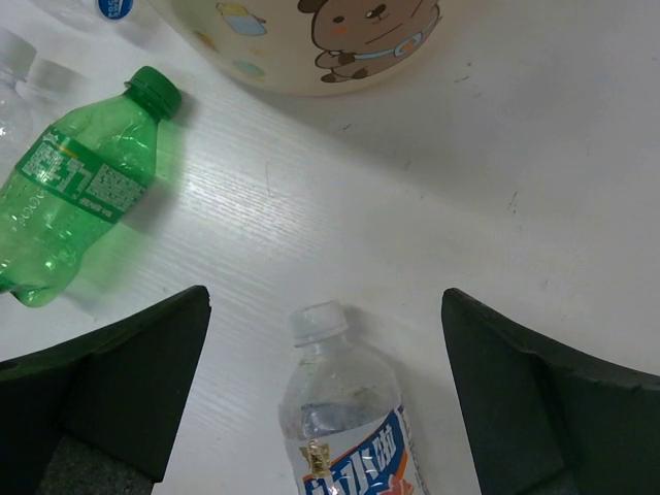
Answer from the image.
1. If columns are counted from the image's right edge, is the blue-labelled bottle at (345, 423)'s column number minus the green bottle at (77, 196)'s positive or negative?
negative
2. Once the picture is rotated 180 degrees, which would have the larger top-origin y pixel value, the green bottle at (77, 196) or the blue-labelled bottle at (345, 423)?
the green bottle
3. If the image were flipped so that left becomes right, which side of the green bottle at (77, 196) would the blue-labelled bottle at (345, 423) be on, right or left?
left
